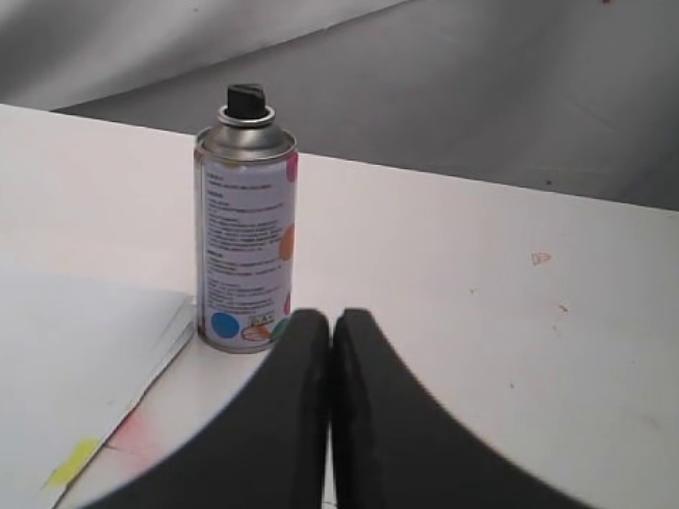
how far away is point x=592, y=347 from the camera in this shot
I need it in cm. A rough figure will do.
Roughly 48 centimeters from the viewpoint.

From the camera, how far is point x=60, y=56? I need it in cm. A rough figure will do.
About 101 centimeters from the camera.

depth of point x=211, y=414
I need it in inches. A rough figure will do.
Somewhere near 15 inches.

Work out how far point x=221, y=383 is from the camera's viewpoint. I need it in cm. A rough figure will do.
Point x=221, y=383 sits about 41 centimeters away.

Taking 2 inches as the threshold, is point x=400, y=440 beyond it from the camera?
yep

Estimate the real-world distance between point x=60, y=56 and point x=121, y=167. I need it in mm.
Straight line: 457 millimeters.

